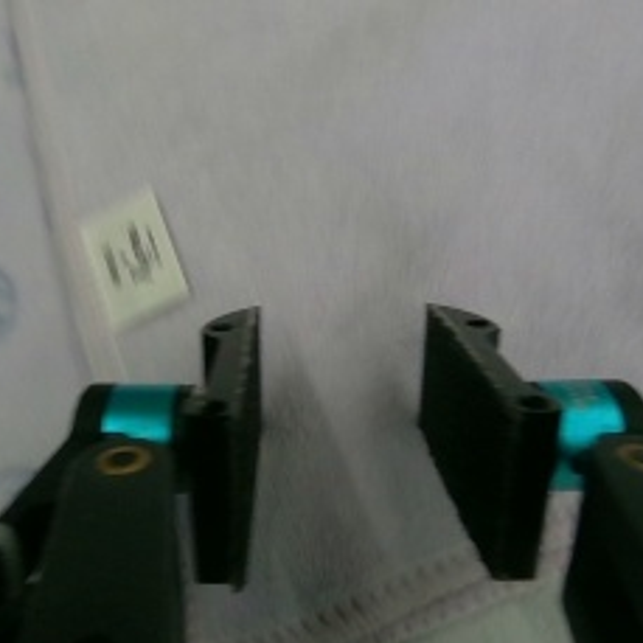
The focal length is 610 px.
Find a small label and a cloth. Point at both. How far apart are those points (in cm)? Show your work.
Small label: at (133, 262), depth ≈ 17.2 cm
Cloth: at (577, 167), depth ≈ 15.6 cm
Gap across the image ≈ 12.0 cm
Depth gap = 17.2 - 15.6 = 1.6 cm
Straight-line distance = √(gap across the image² + depth gap²) = √(12.0² + 1.6²) = 12.1 cm
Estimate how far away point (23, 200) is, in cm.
18.6
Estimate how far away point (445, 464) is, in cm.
9.8
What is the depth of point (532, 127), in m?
0.164
